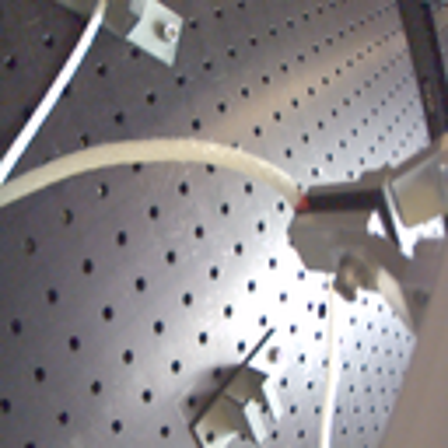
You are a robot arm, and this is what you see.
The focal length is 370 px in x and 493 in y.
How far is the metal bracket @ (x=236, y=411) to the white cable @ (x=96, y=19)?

8.3 inches

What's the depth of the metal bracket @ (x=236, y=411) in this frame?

9.7 inches

